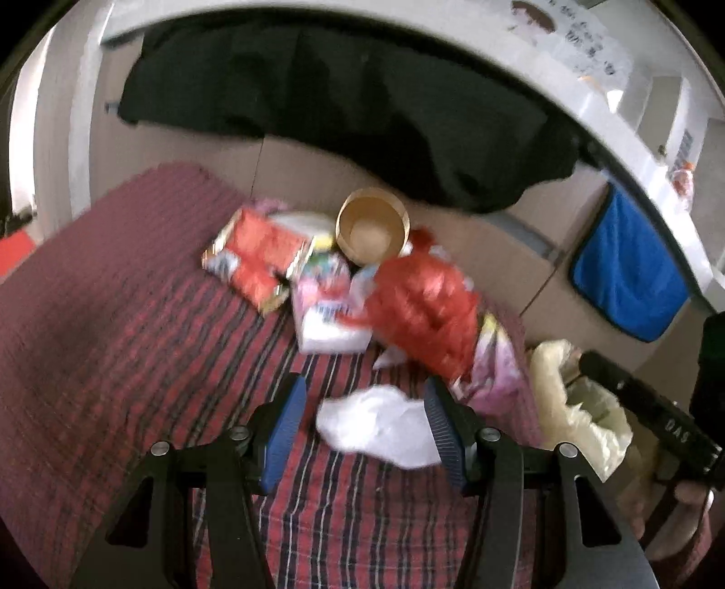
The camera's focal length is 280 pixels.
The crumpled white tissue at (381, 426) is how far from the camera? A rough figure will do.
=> 15 cm from the camera.
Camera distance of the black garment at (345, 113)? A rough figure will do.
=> 24 cm from the camera.
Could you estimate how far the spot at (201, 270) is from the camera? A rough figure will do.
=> Around 22 cm.
